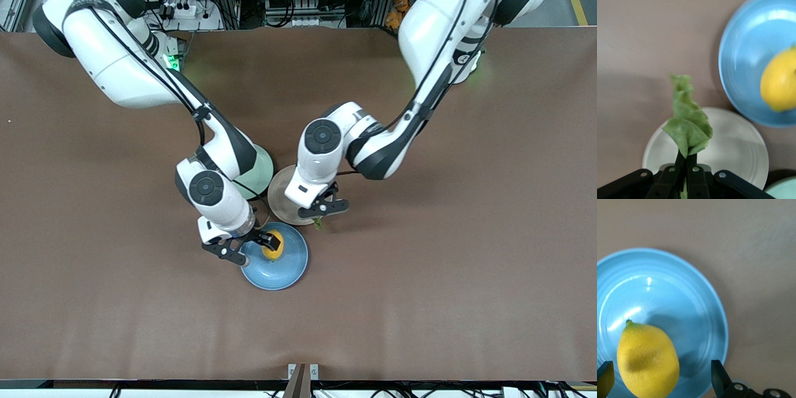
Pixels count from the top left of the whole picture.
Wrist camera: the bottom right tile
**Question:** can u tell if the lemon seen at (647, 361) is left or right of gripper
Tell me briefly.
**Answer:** Measured against the claw, the lemon seen at (647, 361) lies left.

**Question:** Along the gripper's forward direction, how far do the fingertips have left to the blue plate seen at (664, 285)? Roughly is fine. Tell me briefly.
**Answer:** The axial distance from the jaws to the blue plate seen at (664, 285) is 4cm.

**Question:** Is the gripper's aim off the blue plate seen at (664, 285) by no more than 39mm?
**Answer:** no

